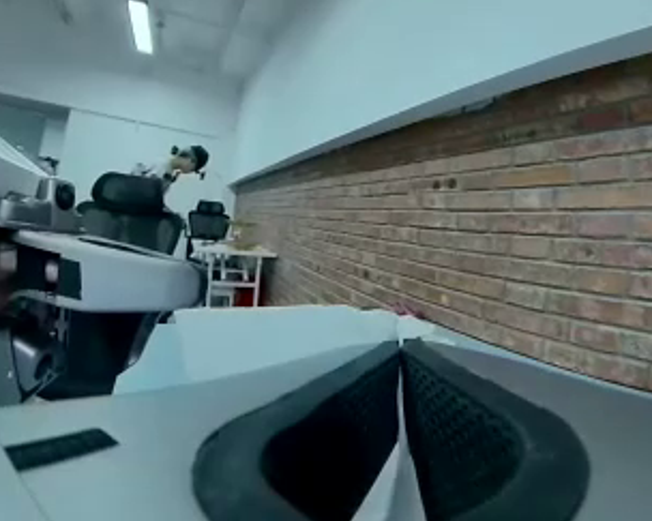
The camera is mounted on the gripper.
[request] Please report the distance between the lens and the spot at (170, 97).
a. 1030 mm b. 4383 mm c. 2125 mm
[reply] b.
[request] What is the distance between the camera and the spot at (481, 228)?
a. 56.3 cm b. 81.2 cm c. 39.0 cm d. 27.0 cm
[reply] b.
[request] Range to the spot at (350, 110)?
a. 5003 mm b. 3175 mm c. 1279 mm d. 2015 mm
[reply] c.
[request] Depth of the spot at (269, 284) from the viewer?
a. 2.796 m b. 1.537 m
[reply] a.
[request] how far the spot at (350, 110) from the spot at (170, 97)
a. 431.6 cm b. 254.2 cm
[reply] a.
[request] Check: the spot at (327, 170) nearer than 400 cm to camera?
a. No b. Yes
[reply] b.
